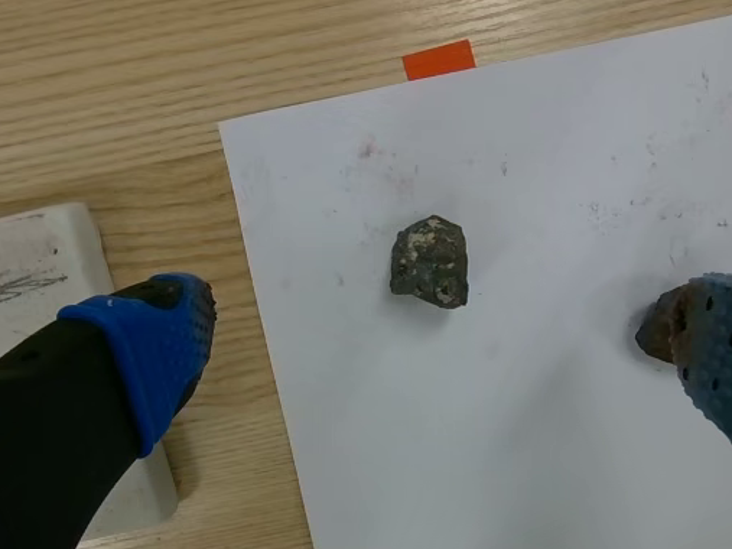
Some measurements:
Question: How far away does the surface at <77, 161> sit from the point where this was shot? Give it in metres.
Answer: 0.176 metres

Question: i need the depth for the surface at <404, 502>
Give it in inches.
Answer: 7.0 inches

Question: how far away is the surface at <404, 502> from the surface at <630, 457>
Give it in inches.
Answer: 2.9 inches

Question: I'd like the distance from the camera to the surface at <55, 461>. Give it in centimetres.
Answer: 7.3 centimetres

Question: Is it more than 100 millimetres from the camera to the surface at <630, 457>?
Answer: yes

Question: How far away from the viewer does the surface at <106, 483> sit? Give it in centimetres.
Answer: 8.4 centimetres

